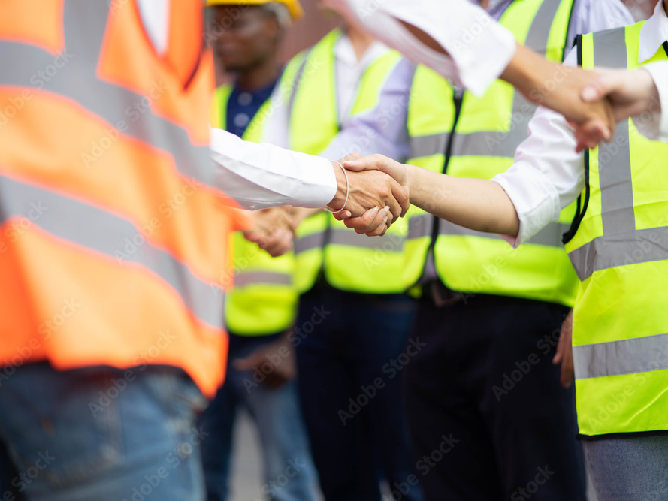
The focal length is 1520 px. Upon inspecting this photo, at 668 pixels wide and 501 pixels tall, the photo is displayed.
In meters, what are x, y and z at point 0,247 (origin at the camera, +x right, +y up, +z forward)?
(-0.45, 0.00, 2.06)

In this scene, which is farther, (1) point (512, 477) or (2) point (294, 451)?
(2) point (294, 451)

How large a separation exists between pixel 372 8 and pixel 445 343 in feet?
5.51

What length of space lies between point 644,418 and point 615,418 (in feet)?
0.31

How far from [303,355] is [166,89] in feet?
12.3

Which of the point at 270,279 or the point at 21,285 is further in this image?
the point at 270,279

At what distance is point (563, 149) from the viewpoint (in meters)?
3.47

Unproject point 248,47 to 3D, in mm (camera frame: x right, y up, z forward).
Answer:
(-404, 956, 7149)

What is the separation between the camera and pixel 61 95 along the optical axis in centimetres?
206

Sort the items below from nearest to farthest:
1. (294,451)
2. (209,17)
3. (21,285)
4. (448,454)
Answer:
(21,285), (448,454), (294,451), (209,17)

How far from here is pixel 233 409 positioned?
21.9 feet

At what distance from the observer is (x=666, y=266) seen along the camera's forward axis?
3031 millimetres

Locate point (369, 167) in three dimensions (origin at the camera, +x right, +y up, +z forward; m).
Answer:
(0.09, 0.21, 3.75)

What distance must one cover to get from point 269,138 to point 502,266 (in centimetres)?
240

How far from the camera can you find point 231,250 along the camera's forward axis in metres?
6.13

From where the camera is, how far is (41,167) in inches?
80.7

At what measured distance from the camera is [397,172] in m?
3.66

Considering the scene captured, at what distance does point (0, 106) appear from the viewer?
205 cm

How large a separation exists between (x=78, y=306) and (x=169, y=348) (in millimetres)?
181

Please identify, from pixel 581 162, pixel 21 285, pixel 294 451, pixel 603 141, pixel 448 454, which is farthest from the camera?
pixel 294 451

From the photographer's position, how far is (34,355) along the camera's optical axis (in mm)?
2013

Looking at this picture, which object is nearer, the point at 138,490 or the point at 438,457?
the point at 138,490

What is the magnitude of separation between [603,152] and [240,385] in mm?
3349
